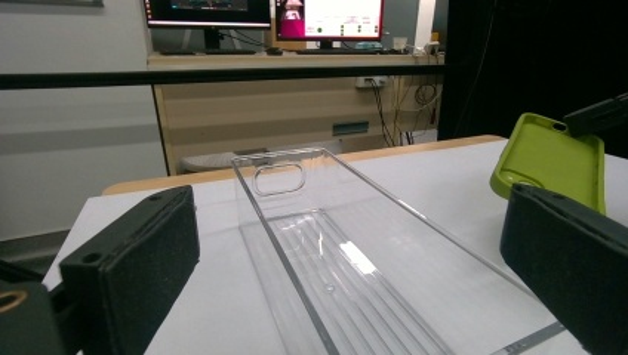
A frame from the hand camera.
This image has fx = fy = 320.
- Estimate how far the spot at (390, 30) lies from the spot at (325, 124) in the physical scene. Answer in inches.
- 44 inches.
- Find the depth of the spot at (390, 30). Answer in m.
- 2.27 metres.
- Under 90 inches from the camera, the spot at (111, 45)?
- Yep.
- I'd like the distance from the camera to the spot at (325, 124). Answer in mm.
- 1624 millimetres.
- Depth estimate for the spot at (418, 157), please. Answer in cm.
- 54 centimetres.
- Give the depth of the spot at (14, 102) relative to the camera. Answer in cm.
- 110 centimetres.
